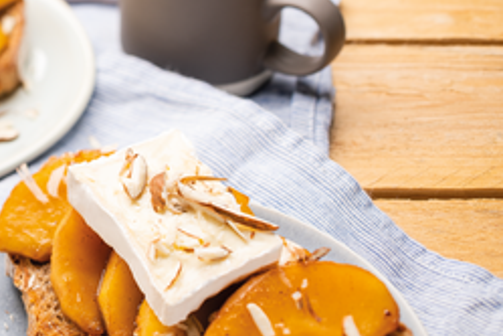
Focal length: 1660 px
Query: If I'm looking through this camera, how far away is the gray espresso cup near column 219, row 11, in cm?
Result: 73.7cm
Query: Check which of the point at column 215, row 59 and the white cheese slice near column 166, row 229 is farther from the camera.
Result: the point at column 215, row 59
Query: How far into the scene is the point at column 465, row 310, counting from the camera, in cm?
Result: 61.1cm
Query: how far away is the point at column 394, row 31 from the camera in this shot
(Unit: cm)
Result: 81.1cm
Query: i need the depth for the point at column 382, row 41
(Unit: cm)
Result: 80.5cm
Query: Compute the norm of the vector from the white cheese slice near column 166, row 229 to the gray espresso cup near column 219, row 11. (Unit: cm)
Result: 19.4cm
